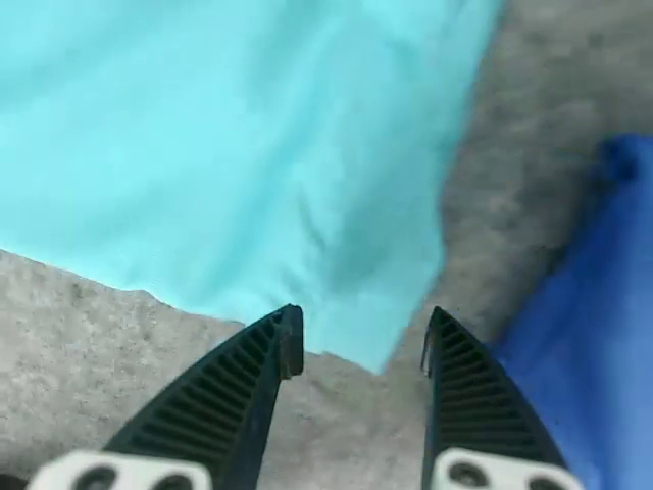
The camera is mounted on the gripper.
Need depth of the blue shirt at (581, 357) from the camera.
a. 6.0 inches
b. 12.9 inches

a

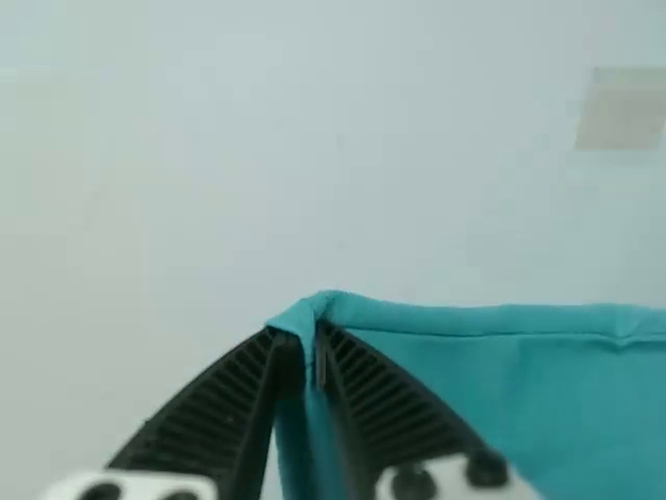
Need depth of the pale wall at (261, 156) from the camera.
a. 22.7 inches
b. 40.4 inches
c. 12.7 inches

c

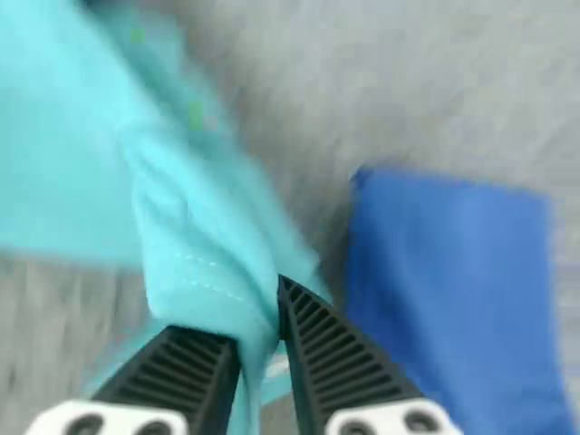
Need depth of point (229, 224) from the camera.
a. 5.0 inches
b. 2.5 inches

a

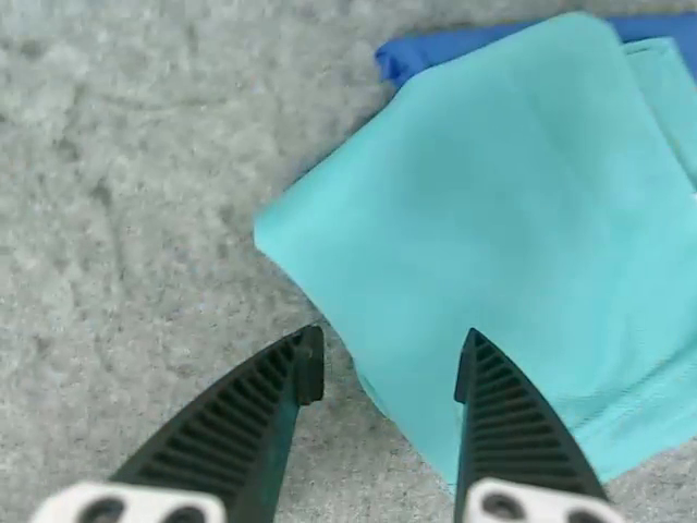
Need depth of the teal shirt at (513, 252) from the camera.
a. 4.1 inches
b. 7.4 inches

b

